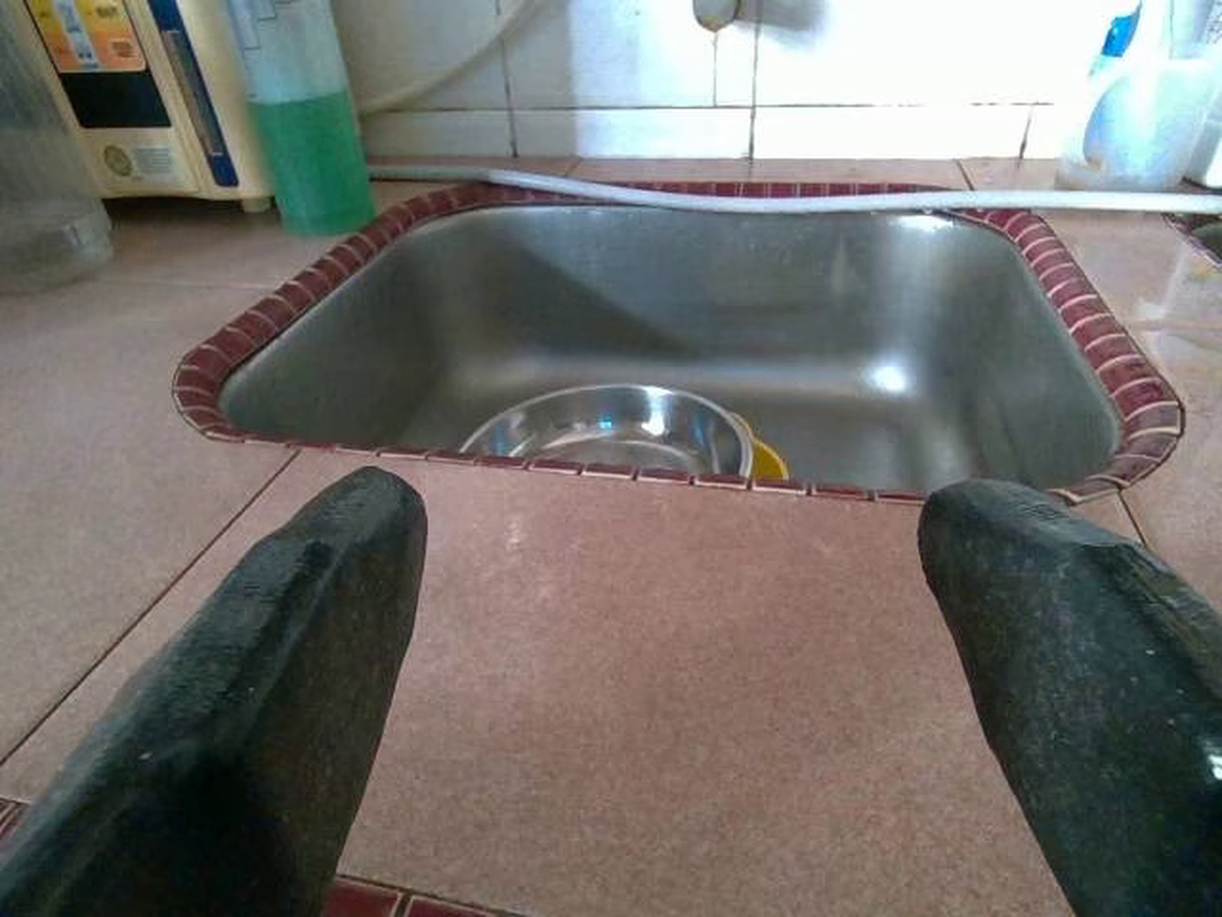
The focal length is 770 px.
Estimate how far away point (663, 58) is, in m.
0.57
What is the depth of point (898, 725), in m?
0.18
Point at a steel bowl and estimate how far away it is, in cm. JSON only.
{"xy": [608, 425], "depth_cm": 48.5}
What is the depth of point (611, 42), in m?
0.57
